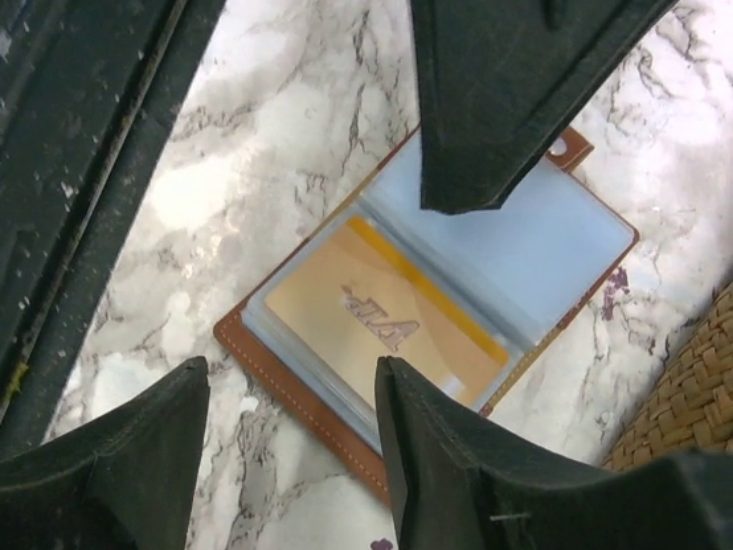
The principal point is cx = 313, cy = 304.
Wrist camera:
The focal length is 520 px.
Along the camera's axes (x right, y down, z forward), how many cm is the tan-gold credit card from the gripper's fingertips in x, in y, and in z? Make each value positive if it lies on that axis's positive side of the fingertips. 2.4, -1.9, 5.5
